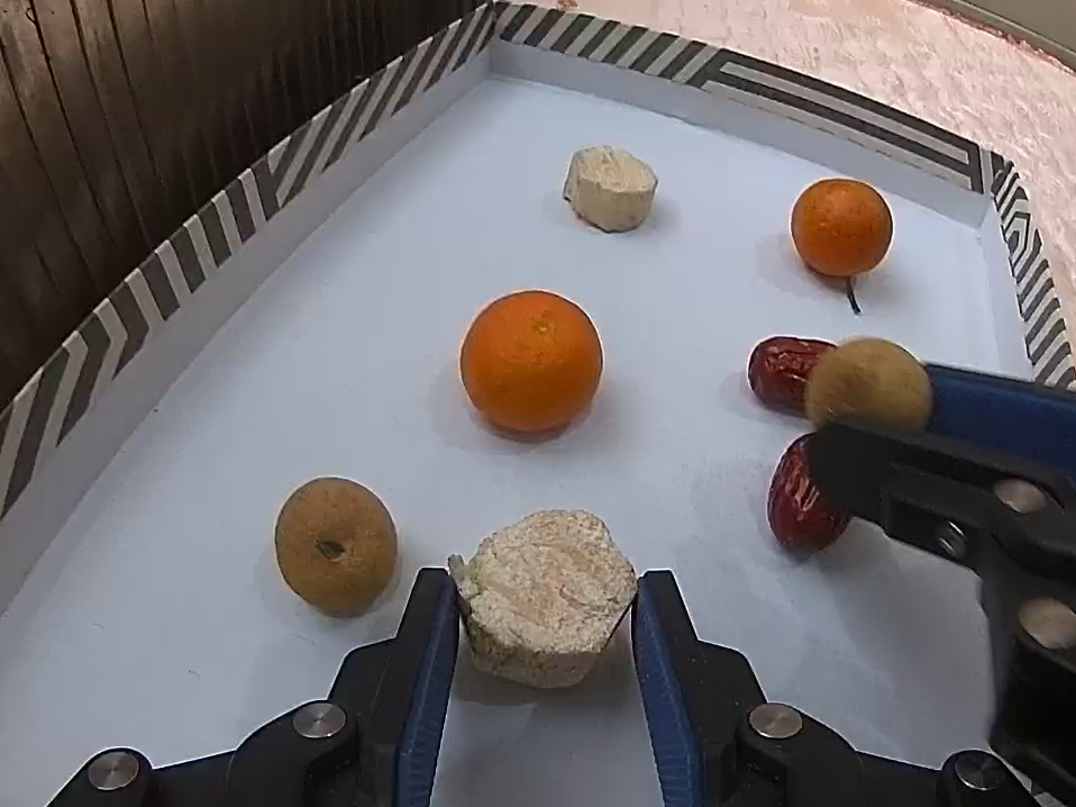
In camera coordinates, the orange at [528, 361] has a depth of 14.4 centimetres.
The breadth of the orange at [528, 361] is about 3.1 centimetres.
